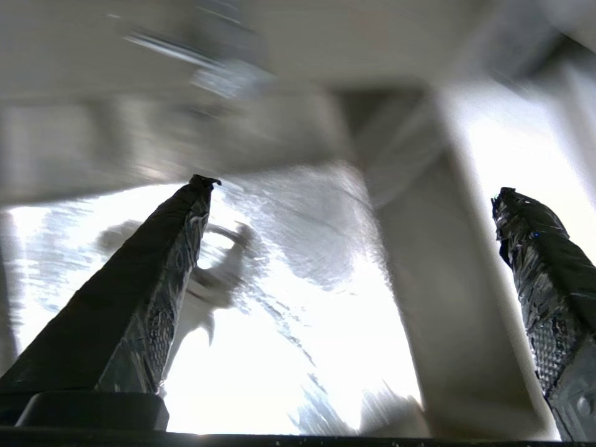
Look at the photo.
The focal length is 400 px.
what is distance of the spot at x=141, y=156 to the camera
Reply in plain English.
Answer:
Somewhere near 45.1cm.
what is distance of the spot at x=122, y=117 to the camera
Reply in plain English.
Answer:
Somewhere near 37.4cm.
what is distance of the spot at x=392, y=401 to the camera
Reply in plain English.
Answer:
Somewhere near 55.7cm.
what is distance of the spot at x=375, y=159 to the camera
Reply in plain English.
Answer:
Somewhere near 56.0cm.
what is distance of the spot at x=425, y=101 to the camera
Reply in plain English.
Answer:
Somewhere near 45.7cm.
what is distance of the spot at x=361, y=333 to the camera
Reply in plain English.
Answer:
Somewhere near 57.9cm.
